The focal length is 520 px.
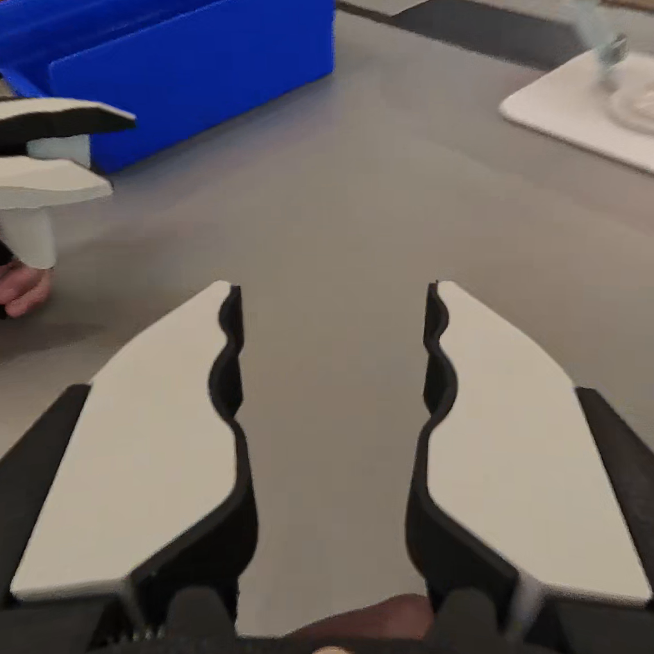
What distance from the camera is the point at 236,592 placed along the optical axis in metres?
0.219

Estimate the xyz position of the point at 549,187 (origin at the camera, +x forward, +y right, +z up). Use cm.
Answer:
(38.0, 16.5, 10.4)

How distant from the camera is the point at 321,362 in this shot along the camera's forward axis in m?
0.299

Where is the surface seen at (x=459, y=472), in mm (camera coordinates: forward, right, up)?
(75, 19, -21)

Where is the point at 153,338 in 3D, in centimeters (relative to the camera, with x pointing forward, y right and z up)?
(10.3, -3.5, -0.2)

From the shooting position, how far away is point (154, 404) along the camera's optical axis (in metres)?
0.087

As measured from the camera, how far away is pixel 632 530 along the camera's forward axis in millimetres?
67

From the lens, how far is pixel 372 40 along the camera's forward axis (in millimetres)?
600

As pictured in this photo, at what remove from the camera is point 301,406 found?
0.281m

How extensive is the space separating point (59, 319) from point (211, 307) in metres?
0.282

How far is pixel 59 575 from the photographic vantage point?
0.062m

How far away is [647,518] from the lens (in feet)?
0.224

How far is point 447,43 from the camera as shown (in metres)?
0.572

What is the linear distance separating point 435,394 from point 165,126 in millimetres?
447
